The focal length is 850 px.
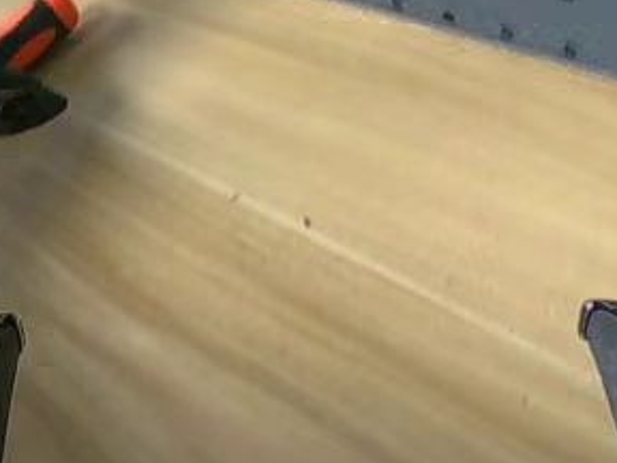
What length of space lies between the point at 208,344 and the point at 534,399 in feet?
0.370

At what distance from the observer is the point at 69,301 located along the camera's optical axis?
1.099 ft

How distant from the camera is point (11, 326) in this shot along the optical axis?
0.335 ft

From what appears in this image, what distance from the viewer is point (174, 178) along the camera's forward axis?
35.2 centimetres

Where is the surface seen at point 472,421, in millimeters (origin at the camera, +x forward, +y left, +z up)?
(261, -49, -58)

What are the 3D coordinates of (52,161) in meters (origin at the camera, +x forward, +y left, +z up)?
(0.382, 0.118, 0.032)

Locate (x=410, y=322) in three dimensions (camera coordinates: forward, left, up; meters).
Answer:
(0.285, -0.033, -0.031)

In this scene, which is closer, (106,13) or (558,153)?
(558,153)

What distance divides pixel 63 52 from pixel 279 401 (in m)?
0.235

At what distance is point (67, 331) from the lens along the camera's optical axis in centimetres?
32.6

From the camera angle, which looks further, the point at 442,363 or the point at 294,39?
the point at 294,39

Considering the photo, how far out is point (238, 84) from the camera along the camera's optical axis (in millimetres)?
370

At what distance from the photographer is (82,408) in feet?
1.000

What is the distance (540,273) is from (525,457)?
0.062 meters

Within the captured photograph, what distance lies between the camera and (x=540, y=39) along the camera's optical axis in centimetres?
31.7

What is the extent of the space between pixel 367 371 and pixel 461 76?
126 mm

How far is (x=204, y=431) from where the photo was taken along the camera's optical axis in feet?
0.937

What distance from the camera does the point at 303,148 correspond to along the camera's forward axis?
339mm

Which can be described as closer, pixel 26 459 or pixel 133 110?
pixel 26 459

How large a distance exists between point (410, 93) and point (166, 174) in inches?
4.14

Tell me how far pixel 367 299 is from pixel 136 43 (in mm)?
192
